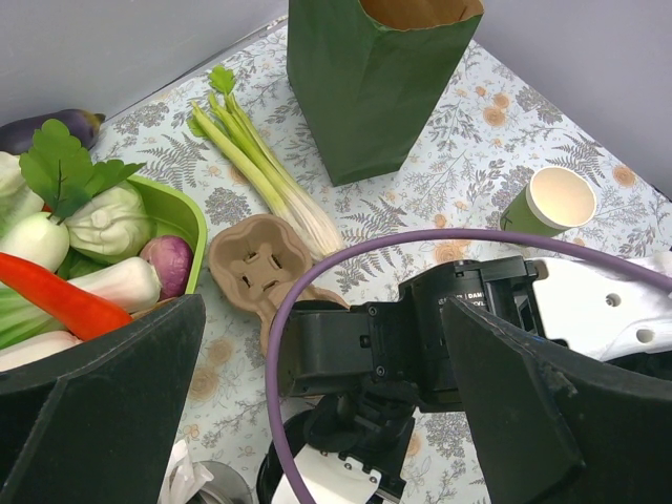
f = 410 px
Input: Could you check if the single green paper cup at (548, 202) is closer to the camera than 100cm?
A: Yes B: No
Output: A
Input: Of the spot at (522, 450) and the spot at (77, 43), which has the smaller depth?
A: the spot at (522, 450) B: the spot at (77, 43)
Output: A
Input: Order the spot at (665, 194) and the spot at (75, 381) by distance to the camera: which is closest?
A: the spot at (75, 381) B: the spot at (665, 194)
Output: A
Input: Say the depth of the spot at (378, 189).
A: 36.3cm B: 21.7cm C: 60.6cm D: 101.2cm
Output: C
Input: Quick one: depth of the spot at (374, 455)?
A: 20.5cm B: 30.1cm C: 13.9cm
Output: B
